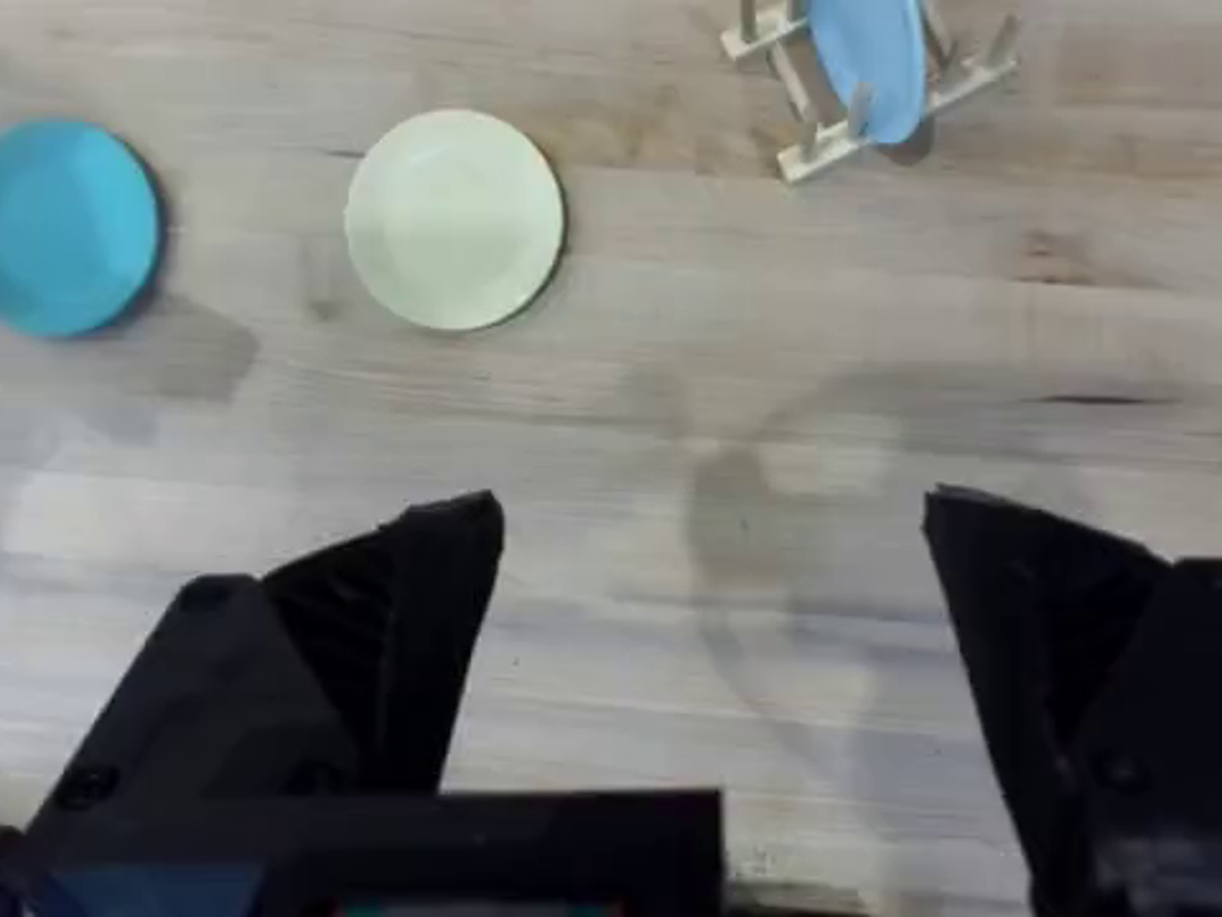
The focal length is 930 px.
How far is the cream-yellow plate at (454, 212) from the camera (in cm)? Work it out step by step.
Actual span ≈ 11.5 cm
Edge pixels: (455, 110), (455, 329)
Span in the image = 329 - 110 = 219 px
Distance = focal length * actual span / span in the image = 930 * 11.5 / 219 = 48.8 cm
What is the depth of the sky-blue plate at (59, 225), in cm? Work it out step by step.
Actual span ≈ 11.4 cm
Edge pixels: (57, 120), (57, 334)
Span in the image = 334 - 120 = 214 px
Distance = focal length * actual span / span in the image = 930 * 11.4 / 214 = 49.5 cm
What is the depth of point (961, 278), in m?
0.48
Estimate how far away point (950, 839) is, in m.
0.48
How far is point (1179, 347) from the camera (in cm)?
47.4
